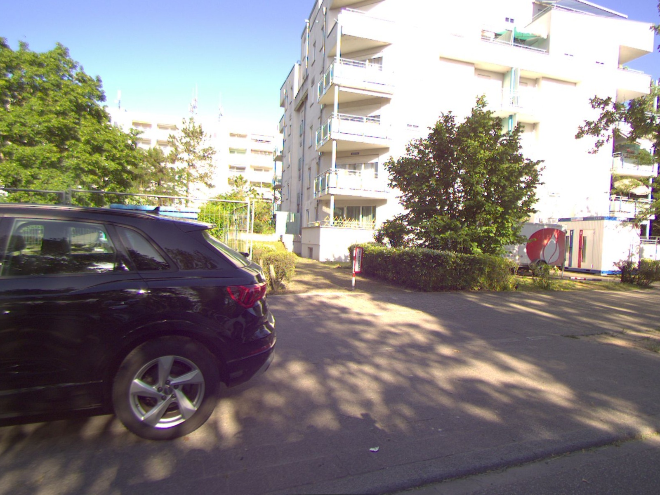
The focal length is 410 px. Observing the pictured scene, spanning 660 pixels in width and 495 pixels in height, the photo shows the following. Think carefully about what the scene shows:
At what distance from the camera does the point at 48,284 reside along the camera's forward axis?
2.56 metres

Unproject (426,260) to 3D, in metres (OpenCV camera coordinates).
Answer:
(2.43, 0.30, 10.18)

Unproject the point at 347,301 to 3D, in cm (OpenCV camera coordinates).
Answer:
(36, 105, 818)

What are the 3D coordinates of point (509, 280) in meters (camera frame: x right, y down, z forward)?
(5.18, 0.92, 11.58)

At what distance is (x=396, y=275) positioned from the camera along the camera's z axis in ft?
38.1

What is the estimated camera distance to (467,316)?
7.42 meters

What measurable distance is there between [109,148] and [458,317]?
1955cm

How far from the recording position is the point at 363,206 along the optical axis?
23.7m

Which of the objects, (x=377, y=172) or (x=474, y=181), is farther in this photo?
(x=377, y=172)

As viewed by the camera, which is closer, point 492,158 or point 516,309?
point 516,309

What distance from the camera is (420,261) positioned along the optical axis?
10396 mm

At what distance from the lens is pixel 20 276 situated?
2611 millimetres

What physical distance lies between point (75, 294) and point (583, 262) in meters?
24.3

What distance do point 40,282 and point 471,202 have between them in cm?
1068

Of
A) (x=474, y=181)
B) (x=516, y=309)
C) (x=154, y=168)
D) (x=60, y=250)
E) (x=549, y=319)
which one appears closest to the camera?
(x=60, y=250)

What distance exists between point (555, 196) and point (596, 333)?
2293cm

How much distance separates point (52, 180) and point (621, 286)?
23.7 m

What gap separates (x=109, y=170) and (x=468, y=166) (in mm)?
18425

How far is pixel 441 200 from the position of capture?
1256 centimetres

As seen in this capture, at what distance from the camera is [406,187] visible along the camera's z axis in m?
12.6

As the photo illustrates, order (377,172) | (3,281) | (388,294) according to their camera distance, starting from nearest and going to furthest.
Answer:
(3,281), (388,294), (377,172)

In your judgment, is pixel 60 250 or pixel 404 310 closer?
pixel 60 250

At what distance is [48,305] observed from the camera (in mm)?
2591
